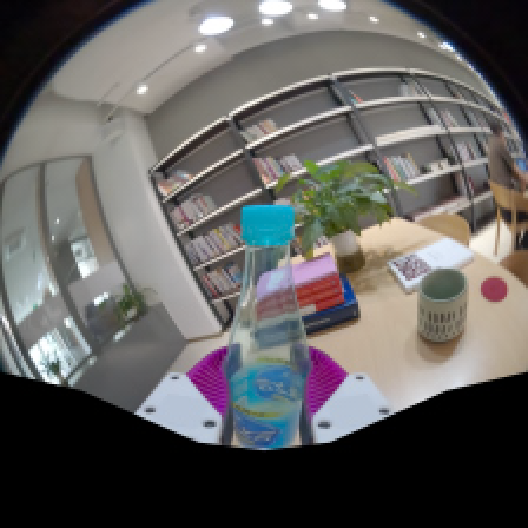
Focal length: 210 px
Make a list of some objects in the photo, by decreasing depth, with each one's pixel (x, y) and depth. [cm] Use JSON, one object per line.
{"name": "green potted plant", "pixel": [130, 305], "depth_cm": 208.7}
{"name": "green potted plant", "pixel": [331, 203], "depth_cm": 49.2}
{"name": "blue book", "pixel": [317, 321], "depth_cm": 41.4}
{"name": "red book", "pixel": [333, 293], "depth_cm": 40.3}
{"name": "red book", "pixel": [331, 281], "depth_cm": 39.9}

